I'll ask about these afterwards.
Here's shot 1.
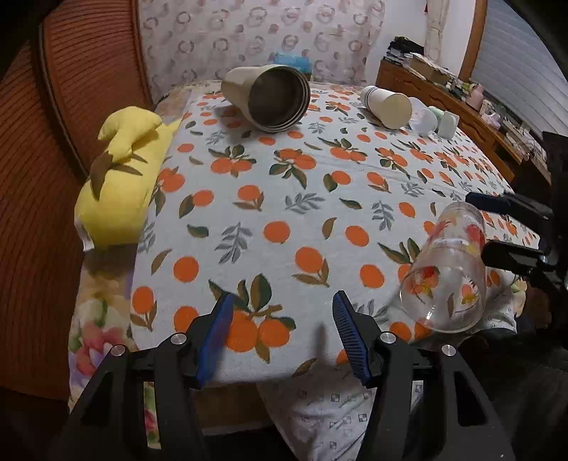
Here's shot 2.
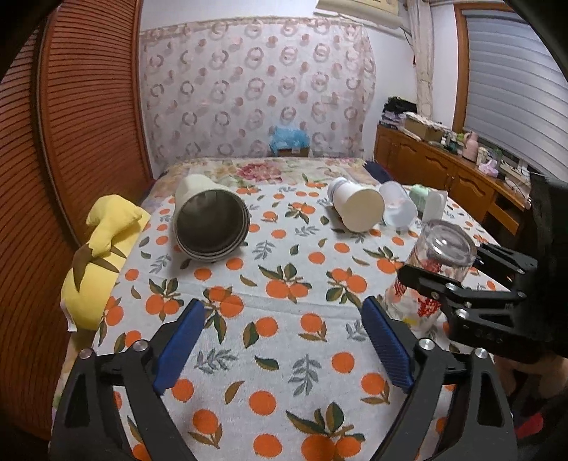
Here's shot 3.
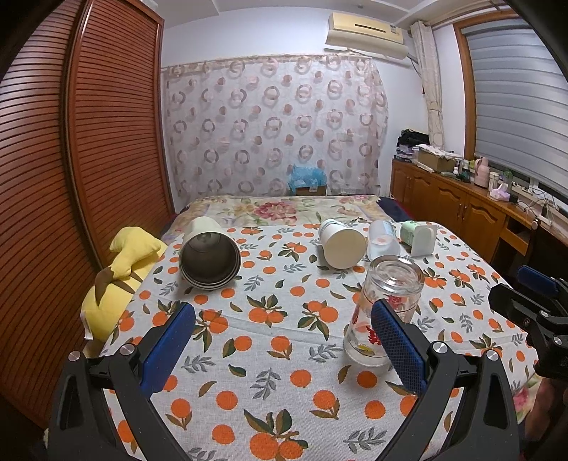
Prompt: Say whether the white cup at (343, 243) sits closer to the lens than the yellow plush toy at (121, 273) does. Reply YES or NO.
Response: YES

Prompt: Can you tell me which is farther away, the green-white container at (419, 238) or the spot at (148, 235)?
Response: It's the spot at (148, 235).

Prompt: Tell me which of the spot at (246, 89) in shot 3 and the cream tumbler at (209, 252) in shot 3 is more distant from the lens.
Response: I'd go with the spot at (246, 89) in shot 3.

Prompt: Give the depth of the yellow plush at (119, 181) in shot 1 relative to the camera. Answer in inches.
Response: About 12.5 inches from the camera.

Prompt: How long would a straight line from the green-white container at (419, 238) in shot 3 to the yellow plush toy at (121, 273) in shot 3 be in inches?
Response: Somewhere around 26.8 inches.

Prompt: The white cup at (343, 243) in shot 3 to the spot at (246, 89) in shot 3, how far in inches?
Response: Looks like 82.7 inches.

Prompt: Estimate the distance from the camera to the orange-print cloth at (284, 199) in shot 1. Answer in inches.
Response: The orange-print cloth at (284, 199) in shot 1 sits about 7.6 inches away.

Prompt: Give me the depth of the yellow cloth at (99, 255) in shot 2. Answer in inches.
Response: Maybe 14.1 inches.

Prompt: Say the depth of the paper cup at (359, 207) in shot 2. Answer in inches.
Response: Roughly 11.4 inches.

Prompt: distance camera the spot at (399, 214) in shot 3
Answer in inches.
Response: I'd estimate 49.1 inches.

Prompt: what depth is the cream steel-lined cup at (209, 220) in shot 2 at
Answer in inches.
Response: Somewhere near 11.0 inches.

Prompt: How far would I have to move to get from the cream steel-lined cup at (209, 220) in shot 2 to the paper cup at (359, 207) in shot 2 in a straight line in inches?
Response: Close to 8.1 inches.

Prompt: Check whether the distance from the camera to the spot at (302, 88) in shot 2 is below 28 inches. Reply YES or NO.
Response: NO

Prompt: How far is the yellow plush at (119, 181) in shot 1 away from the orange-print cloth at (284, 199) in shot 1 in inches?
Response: Around 13.7 inches, point to point.

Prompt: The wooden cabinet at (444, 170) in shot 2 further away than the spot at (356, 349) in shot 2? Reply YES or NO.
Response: YES

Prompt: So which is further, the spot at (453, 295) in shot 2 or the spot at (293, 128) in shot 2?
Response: The spot at (293, 128) in shot 2, by depth.

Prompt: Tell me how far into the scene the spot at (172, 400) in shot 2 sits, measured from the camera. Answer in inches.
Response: I'd estimate 5.0 inches.

